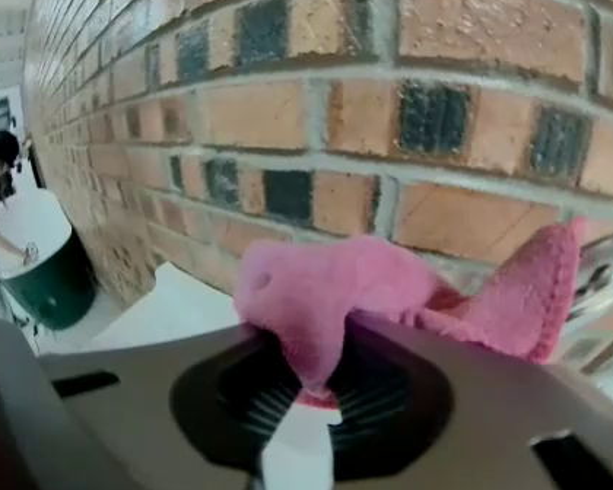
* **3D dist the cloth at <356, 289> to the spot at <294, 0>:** 17.4 centimetres
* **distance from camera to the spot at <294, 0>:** 8.5 centimetres
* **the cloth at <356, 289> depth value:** 9.9 centimetres
